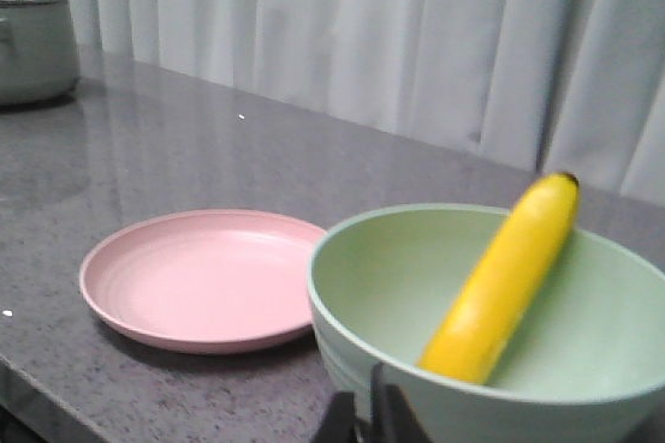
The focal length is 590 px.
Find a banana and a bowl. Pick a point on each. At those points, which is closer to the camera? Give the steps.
Banana: at (503, 281), depth: about 35.5 cm
Bowl: at (577, 407), depth: about 23.1 cm
Depths: 23.1 < 35.5
Closer to the camera: bowl
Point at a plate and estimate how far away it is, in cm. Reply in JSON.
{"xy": [199, 276], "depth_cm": 47.8}
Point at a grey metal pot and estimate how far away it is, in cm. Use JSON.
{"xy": [18, 48], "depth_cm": 77.8}
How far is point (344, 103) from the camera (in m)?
0.925
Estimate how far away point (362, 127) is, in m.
0.894
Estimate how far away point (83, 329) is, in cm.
41.5
